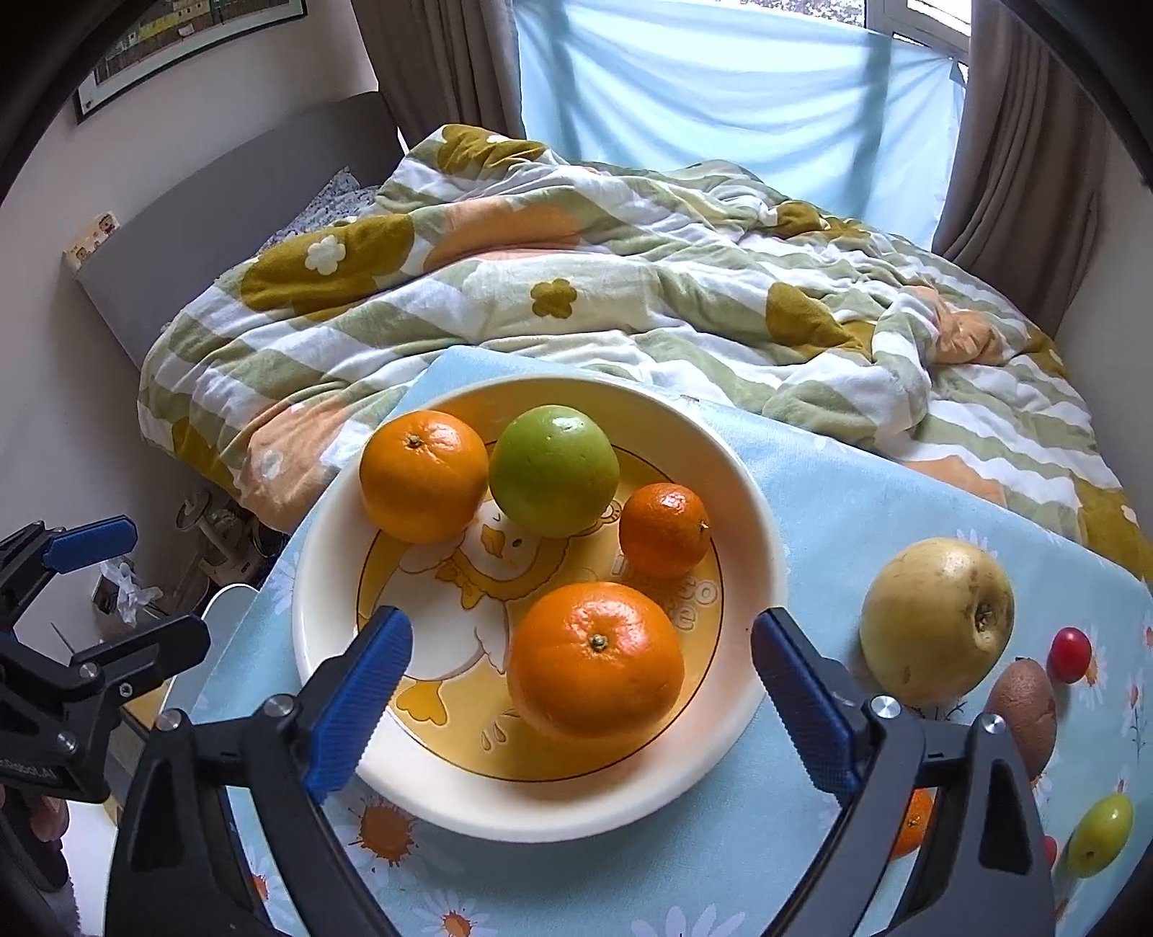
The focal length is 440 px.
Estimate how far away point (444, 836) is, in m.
0.132
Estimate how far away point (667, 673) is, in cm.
12.4
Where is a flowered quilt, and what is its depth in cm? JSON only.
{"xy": [706, 284], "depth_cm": 55.8}
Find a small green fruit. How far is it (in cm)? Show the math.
Pixel: (554, 470)
Endpoints: (501, 433), (605, 508)
Apparent span = √((605 - 501)² + (508 - 433)²) = 128 px
Real span ≈ 5.0 cm
Distance from the camera = focal length × real span / apparent span = 440 × 5.0 / 128 = 17.2 cm
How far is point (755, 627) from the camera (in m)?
0.107
